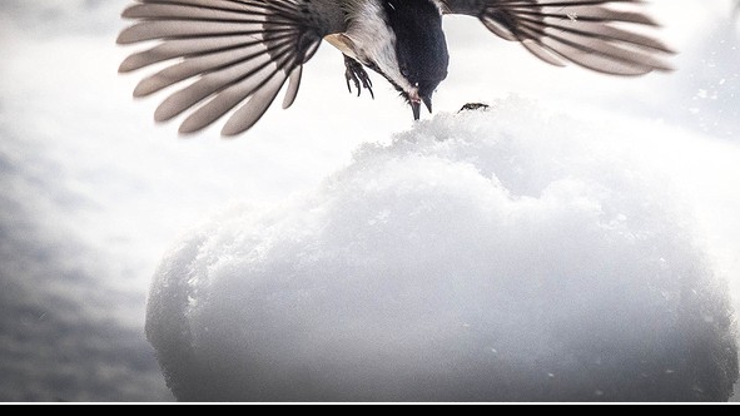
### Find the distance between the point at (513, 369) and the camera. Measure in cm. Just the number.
35.2

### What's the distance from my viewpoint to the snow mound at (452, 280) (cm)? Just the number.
35.1

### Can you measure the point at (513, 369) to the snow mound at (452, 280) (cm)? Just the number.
3.3

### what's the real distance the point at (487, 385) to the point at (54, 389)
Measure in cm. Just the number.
14.3

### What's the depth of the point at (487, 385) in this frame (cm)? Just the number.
35.4

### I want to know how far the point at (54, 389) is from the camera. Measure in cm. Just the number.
38.0

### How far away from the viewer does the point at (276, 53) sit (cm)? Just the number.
36.3

